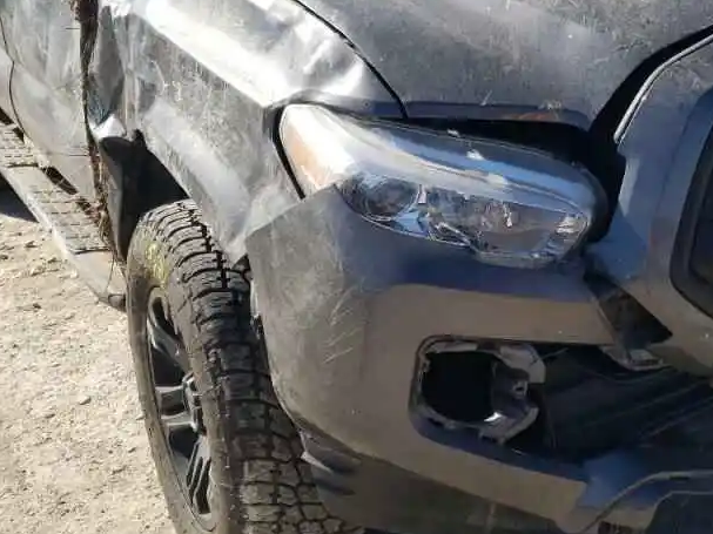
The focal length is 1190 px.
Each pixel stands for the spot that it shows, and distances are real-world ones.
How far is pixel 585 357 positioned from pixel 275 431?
0.65 m

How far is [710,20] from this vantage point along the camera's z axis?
198 centimetres

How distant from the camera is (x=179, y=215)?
8.48 feet

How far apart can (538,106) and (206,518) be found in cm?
127

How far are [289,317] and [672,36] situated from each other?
81cm

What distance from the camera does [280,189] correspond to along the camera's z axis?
6.93 ft

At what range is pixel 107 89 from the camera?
2.97 metres

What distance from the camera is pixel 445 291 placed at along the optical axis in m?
1.89

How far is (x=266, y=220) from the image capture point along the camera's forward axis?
2.12m

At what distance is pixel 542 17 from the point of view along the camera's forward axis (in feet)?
6.82

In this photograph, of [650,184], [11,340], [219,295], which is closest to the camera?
[650,184]

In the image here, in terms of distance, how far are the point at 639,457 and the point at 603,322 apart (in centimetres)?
28

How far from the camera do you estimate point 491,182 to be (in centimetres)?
190

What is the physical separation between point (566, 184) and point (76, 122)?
6.17 feet

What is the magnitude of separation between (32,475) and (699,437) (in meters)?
2.01

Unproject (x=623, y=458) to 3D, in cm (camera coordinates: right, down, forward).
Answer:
(45, 33, 203)

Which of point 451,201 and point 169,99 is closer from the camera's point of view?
point 451,201

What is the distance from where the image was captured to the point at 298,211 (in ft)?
6.62

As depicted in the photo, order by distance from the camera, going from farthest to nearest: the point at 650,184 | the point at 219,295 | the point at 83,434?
the point at 83,434 > the point at 219,295 > the point at 650,184

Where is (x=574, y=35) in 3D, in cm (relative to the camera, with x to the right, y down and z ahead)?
(38, -40, 202)

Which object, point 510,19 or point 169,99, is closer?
point 510,19

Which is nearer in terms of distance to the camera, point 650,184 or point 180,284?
point 650,184

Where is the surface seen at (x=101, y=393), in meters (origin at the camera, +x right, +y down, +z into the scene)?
(-0.77, 0.38, 3.81)
